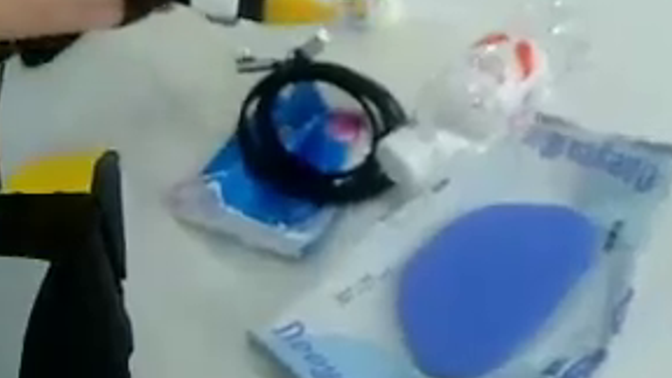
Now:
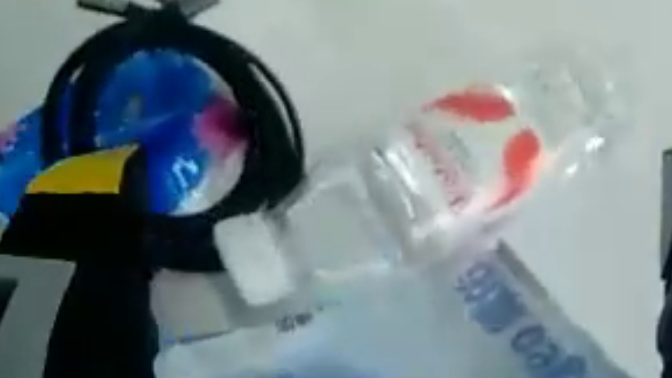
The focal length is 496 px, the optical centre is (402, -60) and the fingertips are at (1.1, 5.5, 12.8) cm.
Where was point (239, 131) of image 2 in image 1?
[358, 121]
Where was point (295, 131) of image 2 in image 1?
[394, 102]
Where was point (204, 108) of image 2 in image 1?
[331, 116]
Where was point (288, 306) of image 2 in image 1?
[435, 178]
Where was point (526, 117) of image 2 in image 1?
[519, 36]
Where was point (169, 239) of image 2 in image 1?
[348, 180]
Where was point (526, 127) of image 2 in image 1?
[521, 39]
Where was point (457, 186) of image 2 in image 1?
[498, 72]
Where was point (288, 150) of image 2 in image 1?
[395, 113]
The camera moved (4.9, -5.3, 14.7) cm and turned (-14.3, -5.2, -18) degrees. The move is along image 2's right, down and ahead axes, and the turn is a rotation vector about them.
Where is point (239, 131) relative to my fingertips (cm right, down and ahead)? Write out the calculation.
In image 1: (358, 121)
Lens distortion: noticeable, but triangulation still works here
Without the rotation = (358, 121) rotated by (14.3, 5.2, 18) degrees = (372, -23)
Shift in y = -23 - 131 = -154 px
Pixels from centre = -23 - (-60) = 37 px
Depth = (focal length * move down - pixels from centre * move ahead) / shift = (496 * (-5.3) - 37 * 14.7) / (-154) = (-2628.8 - 543.9) / (-154) = -3172.7 / (-154) = 20.6 cm
Right of the camera ~ -7.5 cm
Down from the camera ~ 8.8 cm
From the fingertips = (right, down, depth) - fingertips = (-7.5, 8.8, 20.6) - (1.1, 5.5, 12.8) = (-8.6, 3.3, 7.8) cm
If I closed now, would that point be between the fingertips? no
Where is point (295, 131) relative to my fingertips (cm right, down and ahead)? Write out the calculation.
In image 1: (394, 102)
Lens distortion: noticeable, but triangulation still works here
Without the rotation = (394, 102) rotated by (14.3, 5.2, 18) degrees = (409, -28)
Shift in y = -28 - 131 = -159 px
Pixels from centre = -28 - (-60) = 32 px
Depth = (focal length * move down - pixels from centre * move ahead) / shift = (496 * (-5.3) - 32 * 14.7) / (-159) = (-2628.8 - 470.4) / (-159) = -3099.2 / (-159) = 19.5 cm
Right of the camera ~ -4.5 cm
Down from the camera ~ 8.1 cm
From the fingertips = (right, down, depth) - fingertips = (-4.5, 8.1, 19.5) - (1.1, 5.5, 12.8) = (-5.6, 2.6, 6.7) cm
If I closed now, would that point be between the fingertips? no
